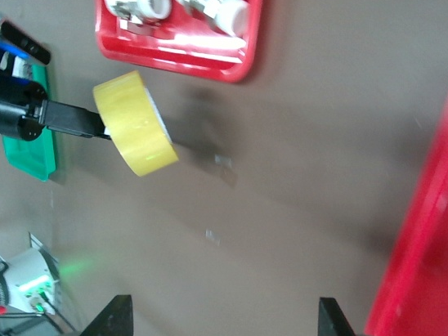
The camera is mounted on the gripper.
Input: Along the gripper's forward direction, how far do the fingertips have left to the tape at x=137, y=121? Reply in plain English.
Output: Only counting the approach direction, the tape at x=137, y=121 is forward of the fingertip plane by 7.2 inches.
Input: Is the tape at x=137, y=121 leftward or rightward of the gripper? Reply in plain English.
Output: Relative to my fingers, the tape at x=137, y=121 is on my left.
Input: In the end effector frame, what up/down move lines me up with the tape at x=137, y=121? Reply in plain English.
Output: On the wrist cam picture, the tape at x=137, y=121 is away from where the fingers aim, vertically, by 4.3 inches up.
